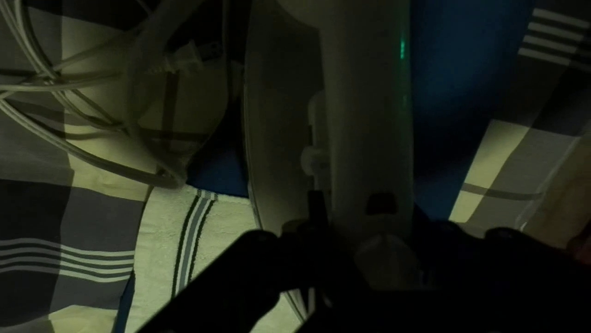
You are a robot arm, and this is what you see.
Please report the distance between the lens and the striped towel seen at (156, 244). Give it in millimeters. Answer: Its depth is about 315 mm.
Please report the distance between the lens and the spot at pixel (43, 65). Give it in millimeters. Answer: Its depth is about 248 mm.
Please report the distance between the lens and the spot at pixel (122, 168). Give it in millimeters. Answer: Its depth is about 303 mm.
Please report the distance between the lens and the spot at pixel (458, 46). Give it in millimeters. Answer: Its depth is about 274 mm.
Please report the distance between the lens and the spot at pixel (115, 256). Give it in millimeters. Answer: Its depth is about 342 mm.
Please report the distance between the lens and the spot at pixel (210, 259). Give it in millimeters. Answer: Its depth is about 329 mm.
